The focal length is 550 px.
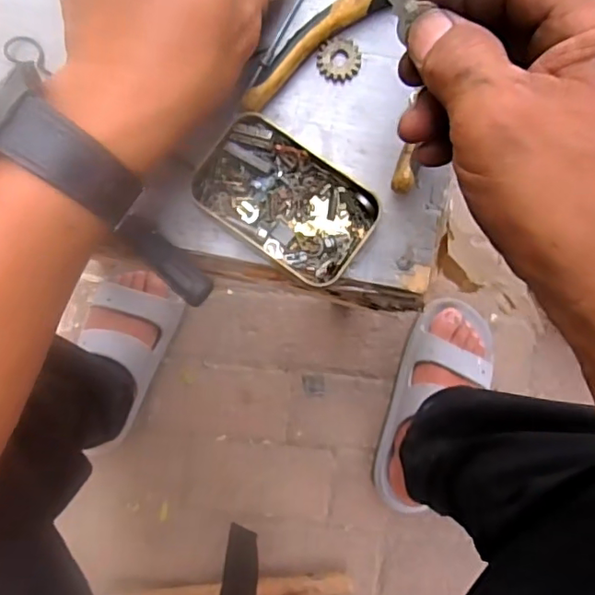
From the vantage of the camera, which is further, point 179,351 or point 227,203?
point 179,351

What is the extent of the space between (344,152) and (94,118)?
0.476 feet

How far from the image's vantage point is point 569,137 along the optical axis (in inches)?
6.71

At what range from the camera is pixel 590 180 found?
17.2 cm

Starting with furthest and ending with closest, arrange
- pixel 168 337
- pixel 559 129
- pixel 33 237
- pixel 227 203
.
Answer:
pixel 168 337 → pixel 227 203 → pixel 33 237 → pixel 559 129

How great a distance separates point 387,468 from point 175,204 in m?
0.518

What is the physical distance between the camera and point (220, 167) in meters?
0.299

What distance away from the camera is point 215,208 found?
29.5cm

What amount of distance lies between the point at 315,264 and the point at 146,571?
60.7cm

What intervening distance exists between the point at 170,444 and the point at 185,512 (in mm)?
92

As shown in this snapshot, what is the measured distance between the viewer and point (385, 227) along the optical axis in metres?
0.308

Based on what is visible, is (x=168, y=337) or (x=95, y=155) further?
(x=168, y=337)

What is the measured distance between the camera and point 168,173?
0.298m

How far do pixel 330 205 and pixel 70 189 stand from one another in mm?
144

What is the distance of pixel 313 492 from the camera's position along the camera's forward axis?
0.753 meters

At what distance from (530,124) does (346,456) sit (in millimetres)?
635

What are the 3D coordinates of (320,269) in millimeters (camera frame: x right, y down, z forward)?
(12, -15, 297)

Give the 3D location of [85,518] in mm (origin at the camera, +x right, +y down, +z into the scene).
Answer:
(-284, 295, 728)

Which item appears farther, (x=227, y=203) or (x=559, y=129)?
(x=227, y=203)

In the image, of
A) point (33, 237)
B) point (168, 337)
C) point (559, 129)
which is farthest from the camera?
point (168, 337)

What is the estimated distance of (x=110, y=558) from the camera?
72.4 cm

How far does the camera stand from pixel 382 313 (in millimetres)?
750

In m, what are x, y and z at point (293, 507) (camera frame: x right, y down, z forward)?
(-0.006, 0.286, 0.753)
